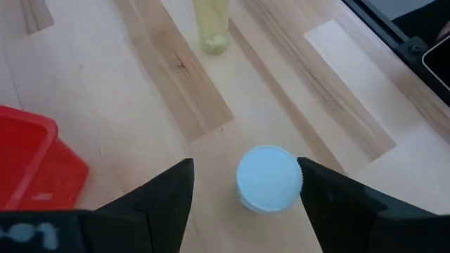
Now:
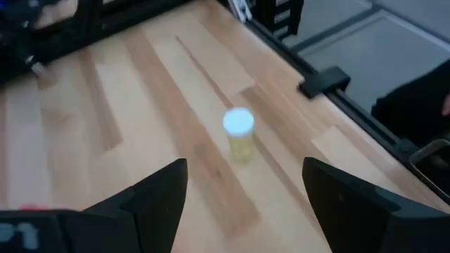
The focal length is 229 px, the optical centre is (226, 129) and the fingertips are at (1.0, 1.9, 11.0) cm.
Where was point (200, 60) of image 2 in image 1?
out of view
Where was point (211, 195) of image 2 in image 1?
[170, 90]
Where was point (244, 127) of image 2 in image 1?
out of view
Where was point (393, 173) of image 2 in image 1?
[397, 76]
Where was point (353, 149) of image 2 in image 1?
[353, 47]
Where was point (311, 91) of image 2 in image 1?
out of view
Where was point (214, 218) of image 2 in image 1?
[173, 116]
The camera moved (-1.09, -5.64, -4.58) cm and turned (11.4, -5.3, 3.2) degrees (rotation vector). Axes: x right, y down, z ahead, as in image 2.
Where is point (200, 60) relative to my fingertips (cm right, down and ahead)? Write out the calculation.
Same point in image 1: out of view, so can't triangulate
Depth ~ 32.3 cm
Right of the camera = (x - centre x) * depth / focal length = (200 - 226) * 32.3 / 229 = -3.7 cm
Down from the camera = (y - centre y) * depth / focal length = (60 - 129) * 32.3 / 229 = -9.7 cm
From the fingertips = (right, down, depth) - fingertips = (-3.7, -9.7, 32.3) - (1.0, 1.9, 11.0) = (-4.7, -11.6, 21.3) cm
Between the fingers? no
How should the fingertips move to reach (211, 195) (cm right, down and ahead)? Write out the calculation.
Same point in image 1: (170, 90)
Lens distortion: small
Corrected for the turn = (170, 90) rotated by (-11.4, 5.3, -3.2) degrees = (192, 139)
Disparity in y = 139 - 195 = -56 px
Pixels from centre = 139 - 129 = 10 px
Depth = (focal length * move down - pixels from centre * move ahead) / disparity = (229 * (-5.64) - 10 * (-4.58)) / (-56) = (-1291.56 - (-45.8)) / (-56) = -1245.76 / (-56) = 22.2 cm
Right of the camera = (x - centre x) * depth / focal length = (211 - 226) * 22.2 / 229 = -1.5 cm
Down from the camera = (y - centre y) * depth / focal length = (195 - 129) * 22.2 / 229 = 6.4 cm
From the fingertips = (right, down, depth) - fingertips = (-1.5, 6.4, 22.2) - (1.0, 1.9, 11.0) = (-2.5, 4.5, 11.2) cm
Between the fingers? no
